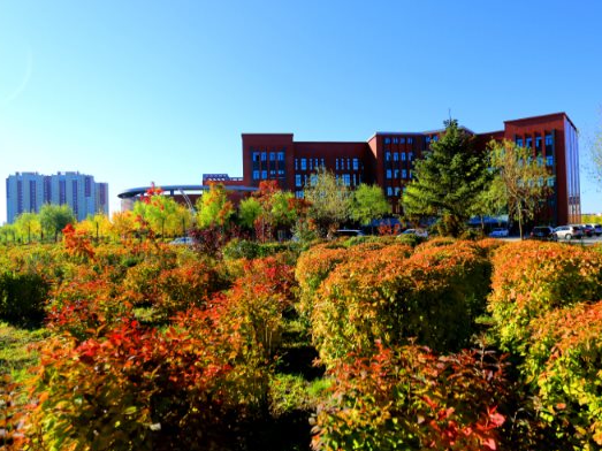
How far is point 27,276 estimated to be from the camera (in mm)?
10550

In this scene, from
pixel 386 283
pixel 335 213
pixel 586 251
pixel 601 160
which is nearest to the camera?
pixel 386 283

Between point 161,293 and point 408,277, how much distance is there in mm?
6091

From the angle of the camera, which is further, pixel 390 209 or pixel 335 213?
pixel 390 209

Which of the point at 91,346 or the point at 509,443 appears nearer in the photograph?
the point at 509,443

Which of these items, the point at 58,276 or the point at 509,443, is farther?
the point at 58,276

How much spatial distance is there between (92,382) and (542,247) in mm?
6413

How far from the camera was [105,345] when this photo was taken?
8.81 feet

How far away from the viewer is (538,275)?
4703 mm

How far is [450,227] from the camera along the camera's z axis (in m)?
20.9

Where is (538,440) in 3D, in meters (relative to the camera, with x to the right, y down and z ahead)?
(1.32, 1.19, 2.08)

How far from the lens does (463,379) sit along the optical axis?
225 cm

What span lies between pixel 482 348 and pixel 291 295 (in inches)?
317

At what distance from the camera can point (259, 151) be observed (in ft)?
223

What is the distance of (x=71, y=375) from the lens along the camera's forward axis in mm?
2390

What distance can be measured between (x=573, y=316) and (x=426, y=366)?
5.65 ft

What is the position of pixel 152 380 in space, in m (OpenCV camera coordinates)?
(-0.91, 0.96, 2.56)

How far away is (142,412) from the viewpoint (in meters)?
2.35

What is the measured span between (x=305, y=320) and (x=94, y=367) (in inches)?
241

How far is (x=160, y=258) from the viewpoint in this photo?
1354 centimetres

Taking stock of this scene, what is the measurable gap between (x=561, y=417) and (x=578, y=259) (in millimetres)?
3259

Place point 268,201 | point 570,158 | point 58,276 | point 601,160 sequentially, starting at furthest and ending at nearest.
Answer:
point 570,158, point 268,201, point 601,160, point 58,276

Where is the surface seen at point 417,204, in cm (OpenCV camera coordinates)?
(1041, -192, 3443)
